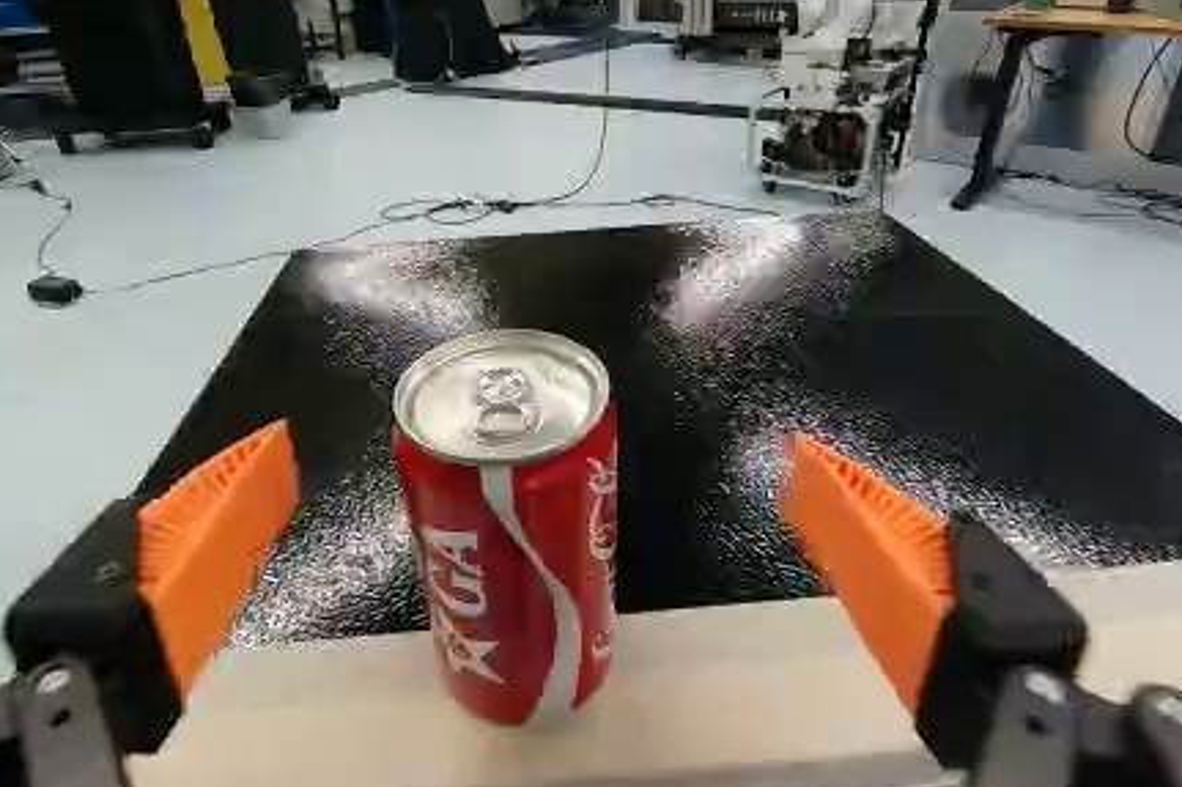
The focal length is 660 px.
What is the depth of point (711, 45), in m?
5.88
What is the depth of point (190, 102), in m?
3.90
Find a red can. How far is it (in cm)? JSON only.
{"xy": [505, 429], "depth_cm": 15.4}
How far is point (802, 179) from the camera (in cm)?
278.0
